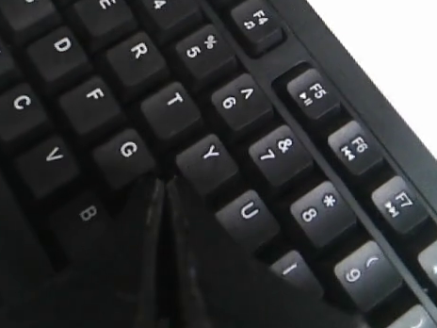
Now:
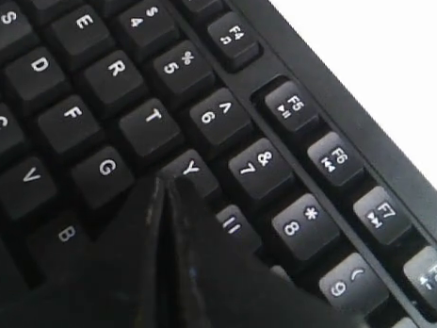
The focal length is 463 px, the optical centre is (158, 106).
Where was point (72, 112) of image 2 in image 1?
[95, 94]
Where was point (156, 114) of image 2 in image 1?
[178, 98]
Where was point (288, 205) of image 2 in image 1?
[307, 192]
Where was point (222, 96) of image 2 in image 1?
[244, 82]
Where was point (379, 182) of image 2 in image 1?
[397, 171]
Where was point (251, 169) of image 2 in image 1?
[271, 155]
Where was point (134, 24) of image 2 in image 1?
[157, 6]
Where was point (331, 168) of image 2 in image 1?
[351, 156]
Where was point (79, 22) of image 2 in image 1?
[102, 2]
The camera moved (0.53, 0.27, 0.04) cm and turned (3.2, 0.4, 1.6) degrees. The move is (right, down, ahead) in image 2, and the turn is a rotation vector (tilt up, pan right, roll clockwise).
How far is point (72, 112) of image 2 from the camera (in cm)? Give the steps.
Same point in image 1: (95, 94)
Lens distortion: small
Corrected for the turn = (95, 94) rotated by (-3.2, -0.4, -1.6) degrees = (92, 122)
Parallax in x = 92 − 72 = 20 px
Pixels from centre = 92 − 158 = -66 px
Depth = (focal length × move right − pixels from centre × move ahead) / parallax = (463 × 0.53 − (-66) × 0.04) / 20 = (245.39 − (-2.64)) / 20 = 248.03 / 20 = 12.4 cm
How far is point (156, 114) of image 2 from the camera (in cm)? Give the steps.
Same point in image 1: (178, 98)
Lens distortion: small
Corrected for the turn = (178, 98) rotated by (-3.2, -0.4, -1.6) degrees = (175, 123)
Parallax in x = 175 − 156 = 19 px
Pixels from centre = 175 − 158 = 17 px
Depth = (focal length × move right − pixels from centre × move ahead) / parallax = (463 × 0.53 − 17 × 0.04) / 19 = (245.39 − 0.68) / 19 = 244.71 / 19 = 12.9 cm
